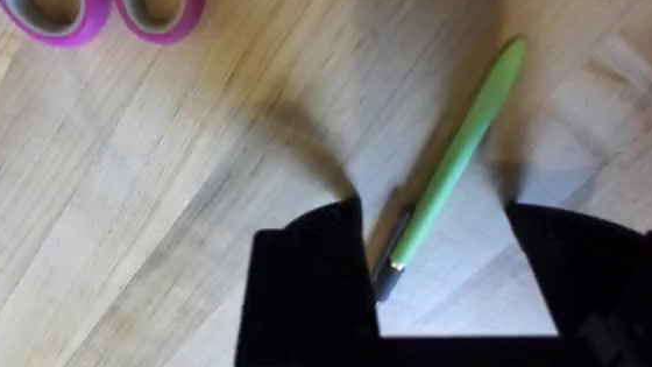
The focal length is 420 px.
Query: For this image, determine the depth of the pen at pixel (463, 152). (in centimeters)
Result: About 19.0 centimetres.
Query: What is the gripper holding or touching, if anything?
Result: The gripper's jaws are open and do not appear to be holding anything.
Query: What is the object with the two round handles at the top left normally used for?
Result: It looks like a pair of scissors, which is normally used for cutting things such as paper.
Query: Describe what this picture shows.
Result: A black gripper with open jaws is over a light wooden surface where a green pen lies between the jaws, with pink-purple scissor-like handles at the top left.
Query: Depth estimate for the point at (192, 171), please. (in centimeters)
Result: About 20.8 centimetres.
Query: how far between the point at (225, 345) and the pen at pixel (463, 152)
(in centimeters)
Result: About 17.5 centimetres.
